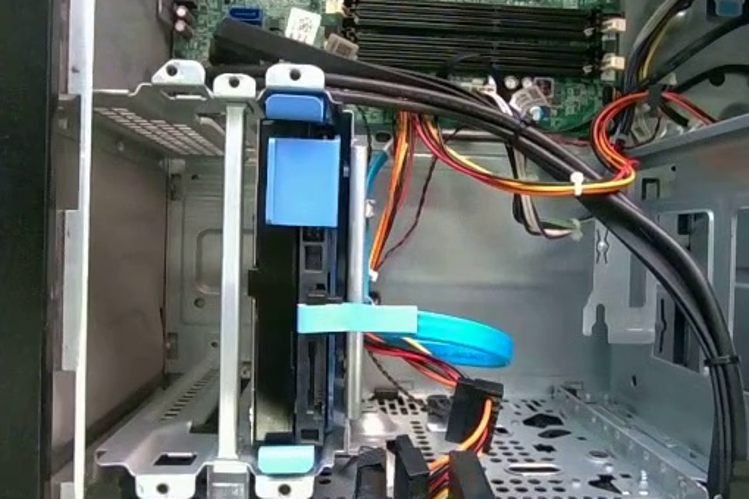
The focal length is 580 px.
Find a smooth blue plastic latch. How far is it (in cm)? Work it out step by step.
Pixel: (301, 200)
Endpoints: (301, 226), (304, 140)
Span in the image = √((304 - 301)² + (226 - 140)²) = 86 px
Actual span ≈ 2.6 cm
Distance = focal length × actual span / span in the image = 580 × 2.6 / 86 = 17.5 cm
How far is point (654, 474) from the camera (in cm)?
21.8
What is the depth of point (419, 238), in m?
0.335
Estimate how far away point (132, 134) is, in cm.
24.1
